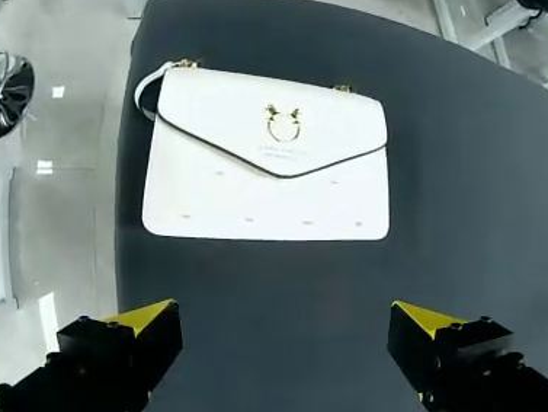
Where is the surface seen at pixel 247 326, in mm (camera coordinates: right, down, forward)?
(-26, 117, 283)

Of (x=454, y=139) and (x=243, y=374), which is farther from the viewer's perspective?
(x=454, y=139)

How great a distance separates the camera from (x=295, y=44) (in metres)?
0.307

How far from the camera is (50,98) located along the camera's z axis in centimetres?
93.7

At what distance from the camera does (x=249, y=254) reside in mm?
287

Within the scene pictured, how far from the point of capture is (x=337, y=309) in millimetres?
302

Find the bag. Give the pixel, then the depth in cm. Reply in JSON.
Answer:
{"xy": [266, 153], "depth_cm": 22.2}

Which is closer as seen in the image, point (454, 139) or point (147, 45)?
point (147, 45)

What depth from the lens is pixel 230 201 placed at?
0.219 metres

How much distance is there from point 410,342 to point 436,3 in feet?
6.233

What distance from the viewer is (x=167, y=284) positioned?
0.885ft

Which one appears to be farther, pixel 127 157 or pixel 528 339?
pixel 528 339

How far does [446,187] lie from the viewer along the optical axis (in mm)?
338

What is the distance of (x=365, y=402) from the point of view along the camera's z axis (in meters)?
0.305

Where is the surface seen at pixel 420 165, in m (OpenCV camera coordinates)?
(0.172, -0.047, 0.330)

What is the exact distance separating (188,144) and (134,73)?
136mm

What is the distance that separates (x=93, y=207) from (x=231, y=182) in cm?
95.6

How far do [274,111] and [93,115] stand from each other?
1.036 meters
